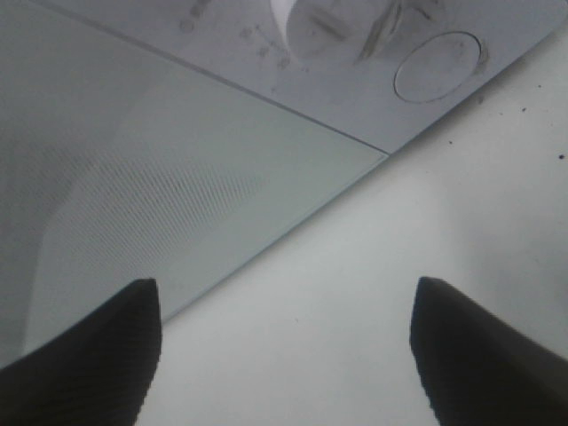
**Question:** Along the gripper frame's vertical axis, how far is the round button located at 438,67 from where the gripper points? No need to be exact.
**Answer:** Up 0.06 m

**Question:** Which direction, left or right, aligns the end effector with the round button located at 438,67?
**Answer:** Right

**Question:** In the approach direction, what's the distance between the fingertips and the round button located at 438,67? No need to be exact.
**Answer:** 0.08 m

